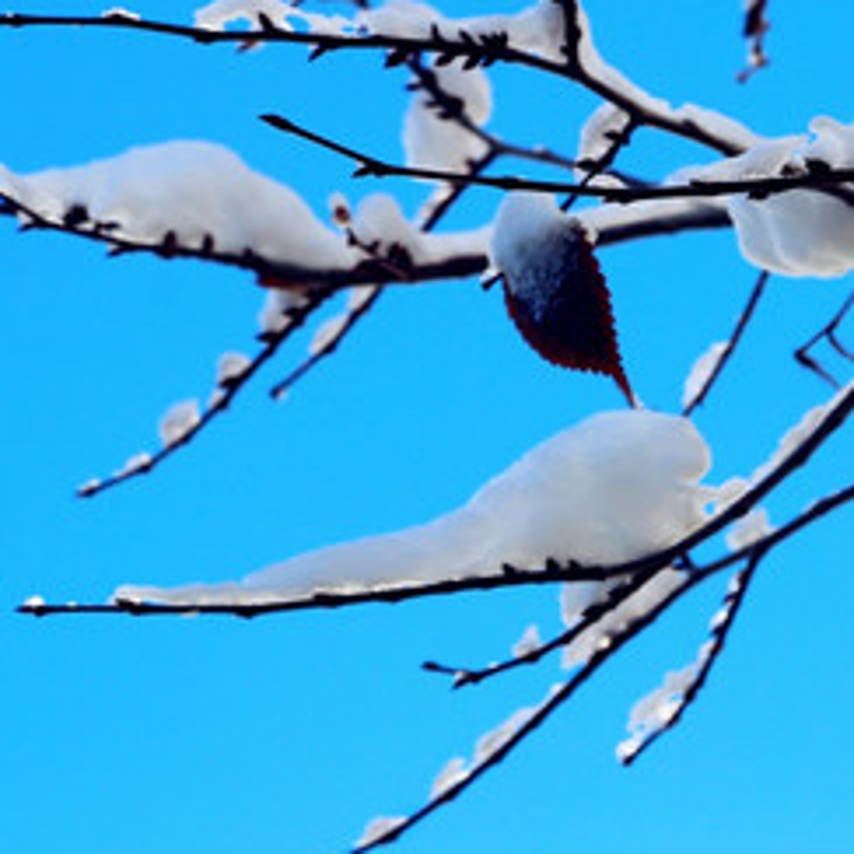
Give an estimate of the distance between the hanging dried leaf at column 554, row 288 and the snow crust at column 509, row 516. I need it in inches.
Around 2.8 in
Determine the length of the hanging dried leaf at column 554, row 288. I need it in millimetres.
Around 63 mm
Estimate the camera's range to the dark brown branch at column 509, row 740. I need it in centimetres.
Around 54.8 cm
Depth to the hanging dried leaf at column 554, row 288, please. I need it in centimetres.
Around 46.8 cm
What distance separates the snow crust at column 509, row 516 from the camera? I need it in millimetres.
Around 498 mm
